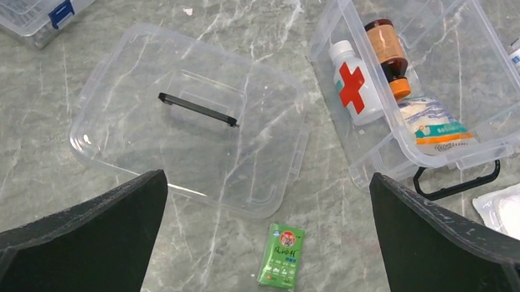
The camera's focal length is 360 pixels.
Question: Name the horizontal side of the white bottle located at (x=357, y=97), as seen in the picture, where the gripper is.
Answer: left

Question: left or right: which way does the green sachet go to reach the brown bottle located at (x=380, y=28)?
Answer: right

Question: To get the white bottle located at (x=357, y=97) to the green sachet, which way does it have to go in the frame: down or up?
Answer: down

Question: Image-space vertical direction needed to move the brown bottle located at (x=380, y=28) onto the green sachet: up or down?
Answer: down

